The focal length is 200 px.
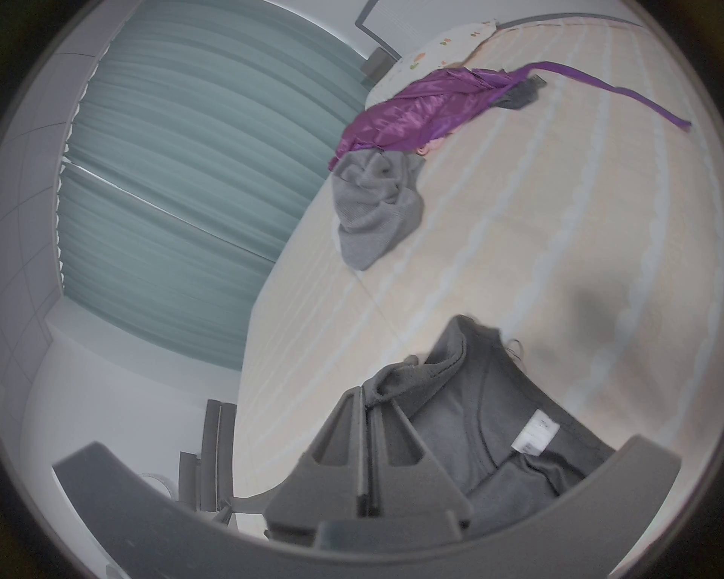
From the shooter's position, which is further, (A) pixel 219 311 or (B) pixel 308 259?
(A) pixel 219 311

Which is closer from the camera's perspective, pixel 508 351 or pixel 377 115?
pixel 508 351

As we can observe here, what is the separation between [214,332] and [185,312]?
14.52 inches

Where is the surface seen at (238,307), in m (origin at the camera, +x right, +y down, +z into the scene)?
(-1.155, 0.168, 1.655)

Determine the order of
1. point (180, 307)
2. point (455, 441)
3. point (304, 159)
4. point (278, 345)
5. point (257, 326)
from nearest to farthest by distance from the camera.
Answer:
point (455, 441) < point (278, 345) < point (257, 326) < point (304, 159) < point (180, 307)

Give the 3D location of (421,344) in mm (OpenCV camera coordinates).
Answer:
(63, 57, 193)

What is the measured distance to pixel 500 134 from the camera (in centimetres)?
18.8

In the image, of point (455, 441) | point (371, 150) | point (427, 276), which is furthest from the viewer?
point (371, 150)

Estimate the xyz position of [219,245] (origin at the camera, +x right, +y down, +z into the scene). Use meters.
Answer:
(-1.102, -0.344, 1.299)

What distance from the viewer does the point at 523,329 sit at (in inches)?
4.84

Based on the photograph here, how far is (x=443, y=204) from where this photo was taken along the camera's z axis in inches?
9.37

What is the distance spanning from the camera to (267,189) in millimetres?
1201

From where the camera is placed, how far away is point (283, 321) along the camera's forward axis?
1.926ft

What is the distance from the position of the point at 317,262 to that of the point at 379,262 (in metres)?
0.275

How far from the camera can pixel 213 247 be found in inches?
50.78

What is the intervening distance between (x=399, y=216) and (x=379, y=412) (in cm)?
22.9

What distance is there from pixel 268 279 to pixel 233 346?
132.4 centimetres

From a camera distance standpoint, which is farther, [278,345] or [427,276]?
[278,345]

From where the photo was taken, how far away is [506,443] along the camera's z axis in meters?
0.096

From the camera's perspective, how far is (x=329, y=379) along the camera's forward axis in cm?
28.9

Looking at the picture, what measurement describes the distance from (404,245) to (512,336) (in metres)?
0.184

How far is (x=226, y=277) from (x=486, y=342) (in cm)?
182.0

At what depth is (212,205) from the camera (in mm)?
1127
